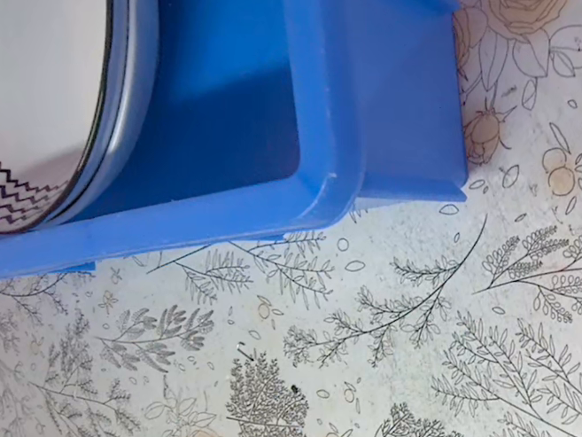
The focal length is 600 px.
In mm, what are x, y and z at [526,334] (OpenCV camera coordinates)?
(91, 41, 220)

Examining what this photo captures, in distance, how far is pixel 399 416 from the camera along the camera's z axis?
265mm

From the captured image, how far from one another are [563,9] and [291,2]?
0.107 metres

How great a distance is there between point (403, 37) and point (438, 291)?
3.81 inches

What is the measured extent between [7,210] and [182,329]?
0.103 meters

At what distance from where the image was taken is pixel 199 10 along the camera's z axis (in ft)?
1.133

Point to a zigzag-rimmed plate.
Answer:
(27, 41)

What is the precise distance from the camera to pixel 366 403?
0.917 feet

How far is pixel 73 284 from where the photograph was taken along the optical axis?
1.470 ft

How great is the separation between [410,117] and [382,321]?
0.100 metres

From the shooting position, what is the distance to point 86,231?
0.237m

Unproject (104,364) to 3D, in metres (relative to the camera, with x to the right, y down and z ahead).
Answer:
(-0.110, 0.089, 0.429)

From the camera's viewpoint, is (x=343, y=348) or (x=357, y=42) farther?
(x=343, y=348)

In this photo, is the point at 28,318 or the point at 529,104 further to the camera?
the point at 28,318

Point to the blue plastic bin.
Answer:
(368, 41)

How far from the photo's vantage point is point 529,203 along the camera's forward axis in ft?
0.725

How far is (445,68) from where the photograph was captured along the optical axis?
0.231 metres

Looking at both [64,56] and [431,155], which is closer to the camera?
[431,155]

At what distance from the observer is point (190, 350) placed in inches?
14.51
